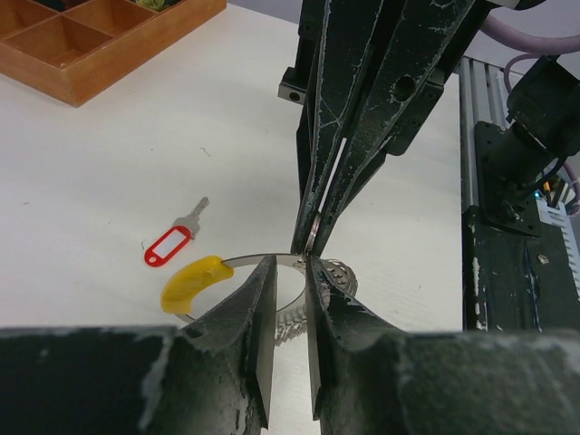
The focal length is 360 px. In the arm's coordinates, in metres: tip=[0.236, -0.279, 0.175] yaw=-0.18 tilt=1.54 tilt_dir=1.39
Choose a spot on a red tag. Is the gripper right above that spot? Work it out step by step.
Red tag: pixel (159, 253)
Going straight down, the gripper lands at: (267, 368)
Error right in the picture ≈ -0.102 m
Error up in the picture ≈ 0.093 m
Picture right, in the arm's axes = (cos(yaw), sin(yaw)) = (cos(-0.18), sin(-0.18)) = (0.984, -0.179)
Picture up, in the arm's axes = (-sin(yaw), cos(yaw)) = (0.179, 0.984)
Move = error right × picture right + error up × picture up = -0.102 × (0.984, -0.179) + 0.093 × (0.179, 0.984) = (-0.084, 0.110) m
Goal = tip + move = (0.236, -0.279) + (-0.084, 0.110) = (0.152, -0.169) m
Length of the move = √((-0.084)² + 0.110²) = 0.138 m
Lined up (within 0.02 m)? 0.138 ≥ 0.02, so no
